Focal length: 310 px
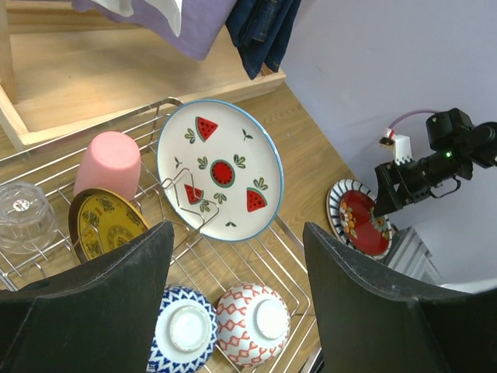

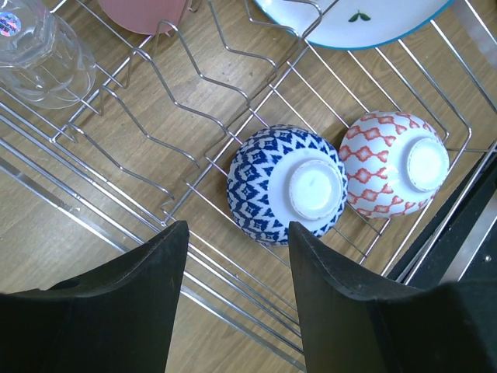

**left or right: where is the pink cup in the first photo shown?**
Left

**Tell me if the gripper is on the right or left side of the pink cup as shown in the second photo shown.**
Right

